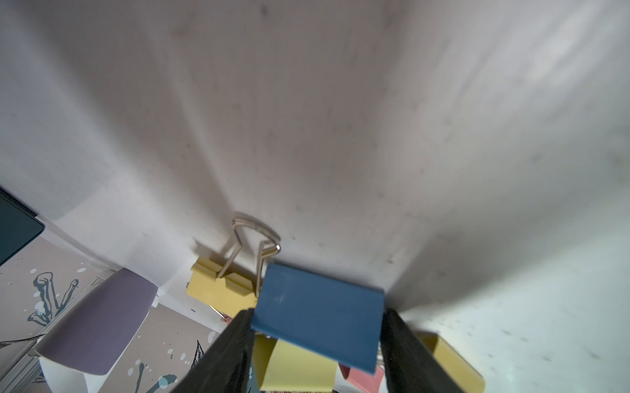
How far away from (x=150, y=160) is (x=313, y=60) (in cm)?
7.2

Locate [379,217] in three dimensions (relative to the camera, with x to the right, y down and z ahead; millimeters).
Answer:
(16, 6, 57)

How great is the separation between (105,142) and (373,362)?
0.120 meters

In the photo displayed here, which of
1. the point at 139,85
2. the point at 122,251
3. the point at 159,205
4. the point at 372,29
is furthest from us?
the point at 122,251

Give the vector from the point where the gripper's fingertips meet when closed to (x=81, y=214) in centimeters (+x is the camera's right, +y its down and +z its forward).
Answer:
(-18.7, -3.6, 8.1)

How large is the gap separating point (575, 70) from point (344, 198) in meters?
0.041

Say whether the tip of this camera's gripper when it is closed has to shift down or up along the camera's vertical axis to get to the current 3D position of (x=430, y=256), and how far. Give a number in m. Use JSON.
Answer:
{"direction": "up", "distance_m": 0.035}

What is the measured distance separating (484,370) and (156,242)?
201 mm

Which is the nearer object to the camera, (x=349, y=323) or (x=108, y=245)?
(x=349, y=323)

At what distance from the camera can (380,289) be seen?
0.272 feet

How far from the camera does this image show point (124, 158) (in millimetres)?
83

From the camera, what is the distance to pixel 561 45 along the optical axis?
26mm

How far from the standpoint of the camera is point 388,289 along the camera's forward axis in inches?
3.18

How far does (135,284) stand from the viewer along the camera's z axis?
312mm

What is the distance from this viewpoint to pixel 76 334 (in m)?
0.255

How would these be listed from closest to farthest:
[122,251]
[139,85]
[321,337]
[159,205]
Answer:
[139,85] → [321,337] → [159,205] → [122,251]

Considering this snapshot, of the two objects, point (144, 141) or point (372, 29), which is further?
point (144, 141)

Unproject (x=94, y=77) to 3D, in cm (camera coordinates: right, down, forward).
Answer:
(-5.9, -2.9, 5.8)

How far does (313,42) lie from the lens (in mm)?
35

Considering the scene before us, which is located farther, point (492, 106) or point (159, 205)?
point (159, 205)

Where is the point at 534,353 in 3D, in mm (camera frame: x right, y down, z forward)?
(75, 51, 75)

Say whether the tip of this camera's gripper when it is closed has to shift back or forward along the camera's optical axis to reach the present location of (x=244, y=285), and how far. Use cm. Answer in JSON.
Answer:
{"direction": "forward", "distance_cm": 2.6}

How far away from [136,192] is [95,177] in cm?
2.5

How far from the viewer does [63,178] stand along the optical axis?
129 mm

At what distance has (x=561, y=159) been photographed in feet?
0.110

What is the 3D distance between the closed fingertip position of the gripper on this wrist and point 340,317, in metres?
0.017

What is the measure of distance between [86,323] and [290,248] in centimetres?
34.0
